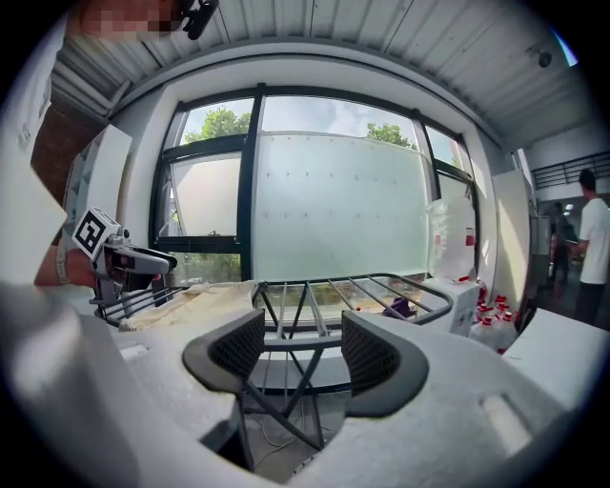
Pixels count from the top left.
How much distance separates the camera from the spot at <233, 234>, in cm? It's roughly 106.2cm from the lens.
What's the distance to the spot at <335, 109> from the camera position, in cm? Roughly 102.6cm from the viewpoint.
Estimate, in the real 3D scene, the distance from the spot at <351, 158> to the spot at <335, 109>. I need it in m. It comes to 0.556m.
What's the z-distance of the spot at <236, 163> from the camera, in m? Depth: 1.019m.
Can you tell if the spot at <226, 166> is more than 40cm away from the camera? Yes
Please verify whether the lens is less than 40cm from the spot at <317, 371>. No
